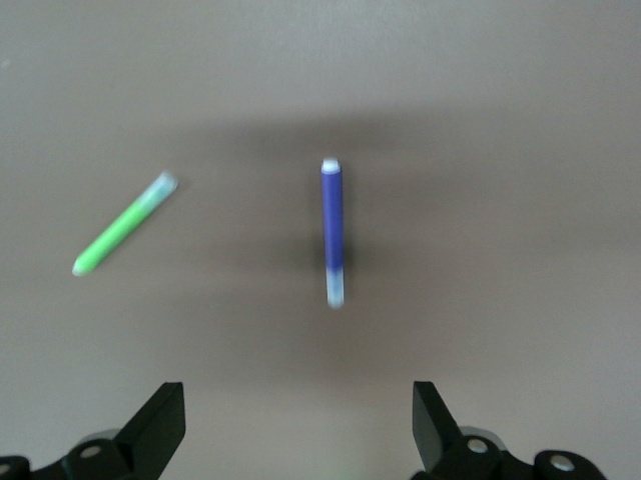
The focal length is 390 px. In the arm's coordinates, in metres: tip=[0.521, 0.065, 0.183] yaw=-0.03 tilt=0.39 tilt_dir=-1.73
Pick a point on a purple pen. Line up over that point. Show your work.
Purple pen: at (334, 231)
Where the gripper would land: (321, 218)
Gap right in the picture ≈ 0.010 m
Gap up in the picture ≈ -0.010 m
Picture right, in the arm's axes = (cos(yaw), sin(yaw)) = (cos(-0.03), sin(-0.03)) = (1.000, -0.030)
Picture up, in the arm's axes = (-sin(yaw), cos(yaw)) = (0.030, 1.000)
Move = gap right × picture right + gap up × picture up = 0.010 × (1.000, -0.030) + (-0.010) × (0.030, 1.000) = (0.010, -0.010) m
Target = tip + move = (0.521, 0.065) + (0.010, -0.010) = (0.531, 0.055) m
Distance to move = √(0.010² + (-0.010)²) = 0.014 m
Already lined up (within 0.02 m)? 0.014 < 0.02, so yes
